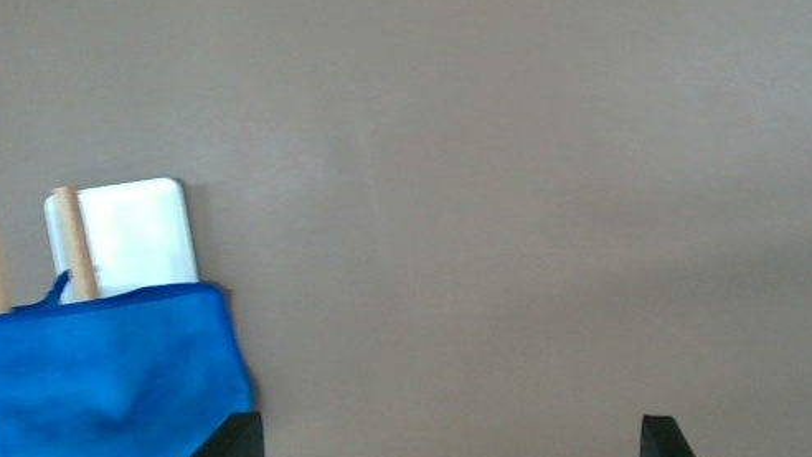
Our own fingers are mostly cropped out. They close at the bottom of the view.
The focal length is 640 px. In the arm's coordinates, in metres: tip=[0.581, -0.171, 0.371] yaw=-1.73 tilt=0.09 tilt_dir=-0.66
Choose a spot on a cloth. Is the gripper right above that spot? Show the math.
Cloth: pixel (103, 393)
Spot straight below the gripper: (461, 282)
Offset right in the picture: about -0.239 m
Offset up in the picture: about -0.057 m
Picture right, in the arm's axes = (cos(yaw), sin(yaw)) = (cos(-1.73), sin(-1.73)) = (-0.159, -0.987)
Picture up, in the arm's axes = (-sin(yaw), cos(yaw)) = (0.987, -0.159)
Move = offset right * picture right + offset up * picture up = -0.239 * (-0.159, -0.987) + (-0.057) * (0.987, -0.159) = (-0.018, 0.245) m
Target = tip + move = (0.581, -0.171) + (-0.018, 0.245) = (0.563, 0.074) m
Distance to move = sqrt((-0.018)^2 + 0.245^2) = 0.246 m
Lined up (within 0.02 m)? 0.246 >= 0.02, so no
